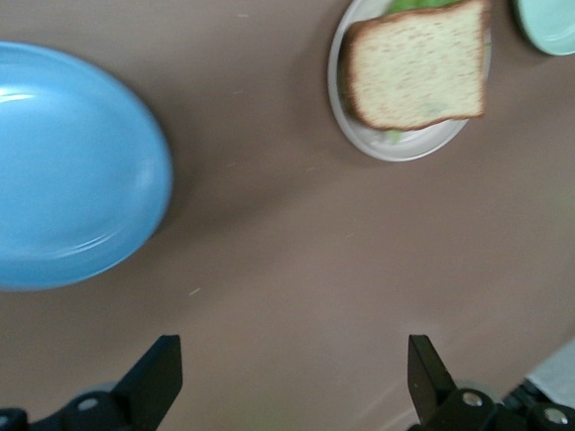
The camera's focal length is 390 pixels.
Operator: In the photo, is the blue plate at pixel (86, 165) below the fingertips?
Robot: no
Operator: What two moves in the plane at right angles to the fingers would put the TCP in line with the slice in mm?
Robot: right 106 mm, then up 169 mm
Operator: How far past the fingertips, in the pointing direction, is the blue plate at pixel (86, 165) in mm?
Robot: 169 mm
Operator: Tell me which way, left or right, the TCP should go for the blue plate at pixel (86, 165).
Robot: left
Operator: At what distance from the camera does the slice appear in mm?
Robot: 400 mm
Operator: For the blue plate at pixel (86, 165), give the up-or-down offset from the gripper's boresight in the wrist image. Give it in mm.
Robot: up 75 mm
